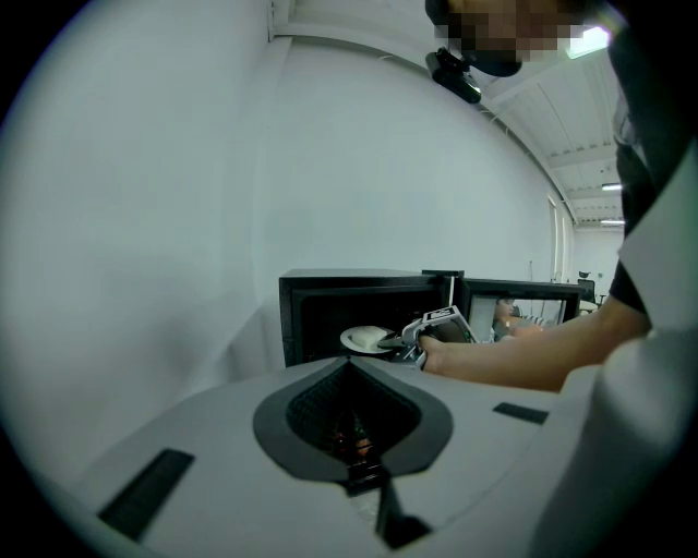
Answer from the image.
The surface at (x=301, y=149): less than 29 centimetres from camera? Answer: No.
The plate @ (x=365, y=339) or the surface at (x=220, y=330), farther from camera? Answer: surface at (x=220, y=330)
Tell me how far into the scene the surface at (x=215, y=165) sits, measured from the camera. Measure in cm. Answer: 47.7
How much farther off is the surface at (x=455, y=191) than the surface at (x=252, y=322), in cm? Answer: 20.1
